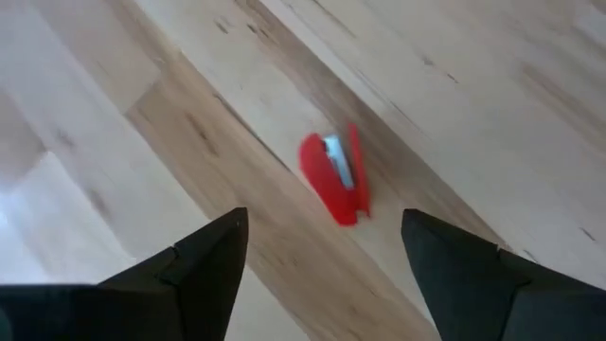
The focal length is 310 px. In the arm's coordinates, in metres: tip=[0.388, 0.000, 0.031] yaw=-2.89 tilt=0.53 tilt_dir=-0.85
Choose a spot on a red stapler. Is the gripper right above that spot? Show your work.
Red stapler: pixel (333, 174)
Spot straight below the gripper: (340, 224)
Offset right in the image ≈ -0.001 m
Offset up in the image ≈ 0.019 m
Image right, in the arm's axes = (cos(yaw), sin(yaw)) = (cos(-2.89), sin(-2.89)) = (-0.969, -0.249)
Image up, in the arm's axes = (-sin(yaw), cos(yaw)) = (0.249, -0.969)
Move = offset right × image right + offset up × image up = -0.001 × (-0.969, -0.249) + 0.019 × (0.249, -0.969) = (0.006, -0.018) m
Goal = tip + move = (0.388, 0.000) + (0.006, -0.018) = (0.394, -0.018) m
Distance to move = √(0.006² + (-0.018)²) = 0.019 m
Lined up (within 0.02 m)? 0.019 < 0.02, so yes
